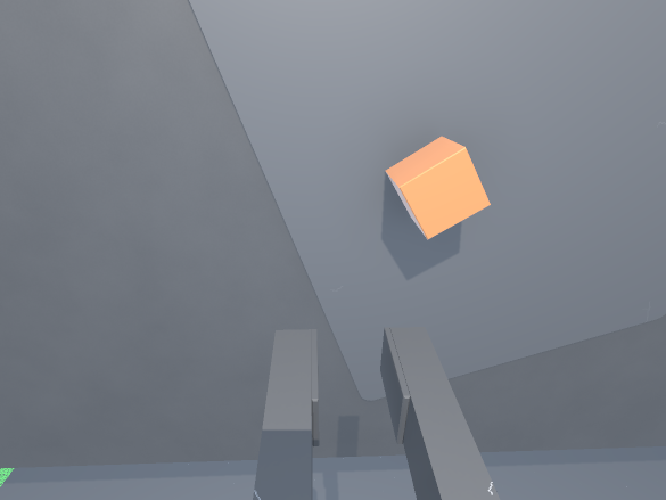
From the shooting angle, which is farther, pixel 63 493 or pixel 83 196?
pixel 63 493

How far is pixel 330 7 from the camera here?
15.4cm

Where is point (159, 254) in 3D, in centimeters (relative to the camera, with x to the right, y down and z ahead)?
(-9.6, 0.3, 19.9)

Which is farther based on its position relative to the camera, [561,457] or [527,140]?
[561,457]

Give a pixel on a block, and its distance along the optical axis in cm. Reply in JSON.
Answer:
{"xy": [438, 186], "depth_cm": 15.9}

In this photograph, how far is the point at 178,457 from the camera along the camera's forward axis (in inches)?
10.70

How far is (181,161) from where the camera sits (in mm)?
178

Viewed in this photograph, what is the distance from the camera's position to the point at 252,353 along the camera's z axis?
0.233 m

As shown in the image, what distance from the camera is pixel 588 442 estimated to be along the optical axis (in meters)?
0.294

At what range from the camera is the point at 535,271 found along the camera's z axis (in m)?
0.218

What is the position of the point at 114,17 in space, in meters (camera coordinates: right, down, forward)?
(-0.092, -0.097, 0.151)

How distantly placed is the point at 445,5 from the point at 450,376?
0.706 ft

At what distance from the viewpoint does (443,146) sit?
0.167m

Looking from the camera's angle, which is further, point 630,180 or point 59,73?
point 630,180

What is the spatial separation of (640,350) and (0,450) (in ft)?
1.507

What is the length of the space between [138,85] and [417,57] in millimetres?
126

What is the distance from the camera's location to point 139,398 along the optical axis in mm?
243

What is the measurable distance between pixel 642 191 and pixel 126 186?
272 mm
